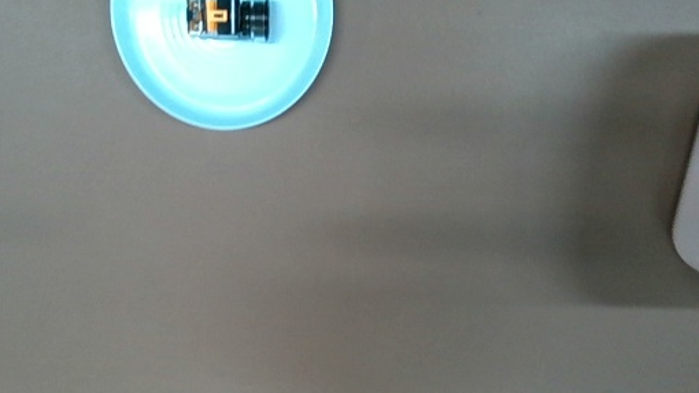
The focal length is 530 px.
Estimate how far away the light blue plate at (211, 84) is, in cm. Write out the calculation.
Real size ≈ 18.5 cm
Edge pixels: (111, 21), (332, 21)
Apparent size = 332 - 111 = 221 px
Depth = focal length · real size / apparent size = 530 · 18.5 / 221 = 44.4 cm
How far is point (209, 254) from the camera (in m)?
0.53
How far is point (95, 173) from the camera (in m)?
0.50
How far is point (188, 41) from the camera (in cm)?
46.0
